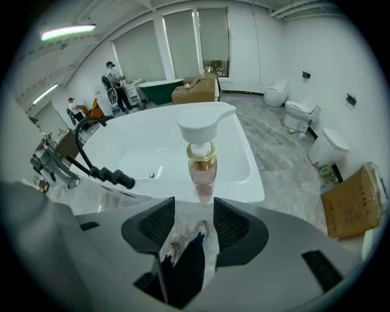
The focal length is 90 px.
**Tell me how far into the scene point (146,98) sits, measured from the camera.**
2.52 m

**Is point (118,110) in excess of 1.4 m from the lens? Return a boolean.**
true

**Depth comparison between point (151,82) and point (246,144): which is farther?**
point (151,82)

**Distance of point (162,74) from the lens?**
2.15 m

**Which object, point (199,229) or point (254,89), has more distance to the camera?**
point (254,89)

